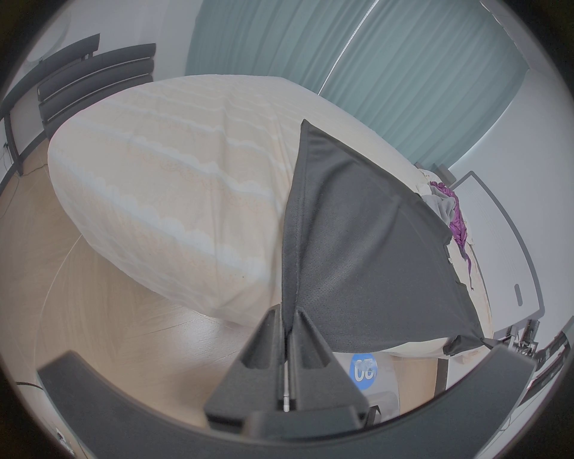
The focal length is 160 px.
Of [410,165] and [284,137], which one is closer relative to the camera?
[284,137]

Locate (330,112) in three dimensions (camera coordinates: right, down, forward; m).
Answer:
(0.215, -0.579, 0.638)

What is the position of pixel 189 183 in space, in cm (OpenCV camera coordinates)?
(-9.8, -4.7, 13.7)

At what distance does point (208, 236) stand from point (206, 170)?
0.080 metres

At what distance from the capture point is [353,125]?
0.700m

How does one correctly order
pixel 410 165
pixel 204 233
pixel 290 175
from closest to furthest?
pixel 204 233
pixel 290 175
pixel 410 165

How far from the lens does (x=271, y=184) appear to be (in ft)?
0.595

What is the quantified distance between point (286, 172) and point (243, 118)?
0.160 metres

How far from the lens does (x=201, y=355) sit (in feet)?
1.121

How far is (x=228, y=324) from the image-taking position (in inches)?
16.59

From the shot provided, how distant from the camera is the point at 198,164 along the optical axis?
15.2 cm

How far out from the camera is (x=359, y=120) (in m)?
1.262

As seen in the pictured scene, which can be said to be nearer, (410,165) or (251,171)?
(251,171)

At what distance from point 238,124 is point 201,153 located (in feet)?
0.378

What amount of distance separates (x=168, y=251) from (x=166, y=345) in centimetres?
44.5

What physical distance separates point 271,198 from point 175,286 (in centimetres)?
15.3

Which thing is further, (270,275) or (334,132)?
(334,132)

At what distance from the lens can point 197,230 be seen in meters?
0.123

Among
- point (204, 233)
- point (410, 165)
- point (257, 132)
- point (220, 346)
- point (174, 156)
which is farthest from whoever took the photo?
point (410, 165)

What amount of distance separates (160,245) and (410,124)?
6.505 ft

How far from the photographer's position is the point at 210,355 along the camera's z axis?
1.152ft

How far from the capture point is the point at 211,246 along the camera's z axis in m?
0.122

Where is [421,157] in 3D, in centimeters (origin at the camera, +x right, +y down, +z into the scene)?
(154.1, -81.8, 131.1)
